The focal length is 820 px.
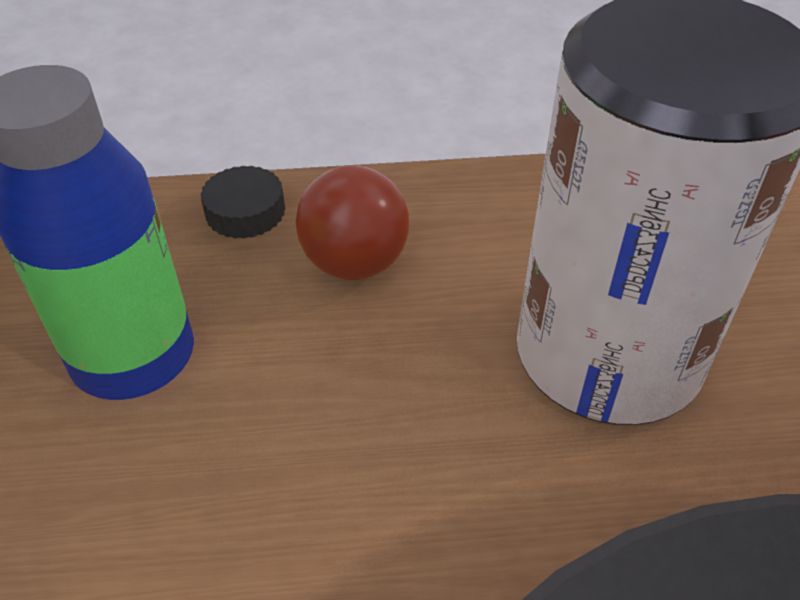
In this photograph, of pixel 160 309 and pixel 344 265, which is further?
pixel 344 265

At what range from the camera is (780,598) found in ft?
0.694

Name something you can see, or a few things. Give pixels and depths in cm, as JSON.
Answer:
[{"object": "can", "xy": [656, 199], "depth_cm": 20.0}, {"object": "bottle", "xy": [87, 237], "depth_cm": 22.8}]

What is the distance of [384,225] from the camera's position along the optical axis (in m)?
0.292

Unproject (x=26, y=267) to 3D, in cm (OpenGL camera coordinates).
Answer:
(-10.8, 0.9, -23.7)

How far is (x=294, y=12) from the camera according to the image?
183.5 cm

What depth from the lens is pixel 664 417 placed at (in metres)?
0.269

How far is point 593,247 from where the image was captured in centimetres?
22.1

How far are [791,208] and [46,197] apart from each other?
290 millimetres

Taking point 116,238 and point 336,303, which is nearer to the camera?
point 116,238

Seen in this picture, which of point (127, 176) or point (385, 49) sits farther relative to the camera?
point (385, 49)

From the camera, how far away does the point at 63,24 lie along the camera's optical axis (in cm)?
180.2

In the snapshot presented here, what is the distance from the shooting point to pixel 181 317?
28.0 cm

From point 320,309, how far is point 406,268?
0.128ft

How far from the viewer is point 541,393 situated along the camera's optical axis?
0.282m

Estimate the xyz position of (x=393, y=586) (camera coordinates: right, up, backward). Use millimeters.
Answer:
(-2, -82, -236)

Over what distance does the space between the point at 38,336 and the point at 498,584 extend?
0.186 m

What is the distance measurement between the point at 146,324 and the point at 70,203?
0.052m
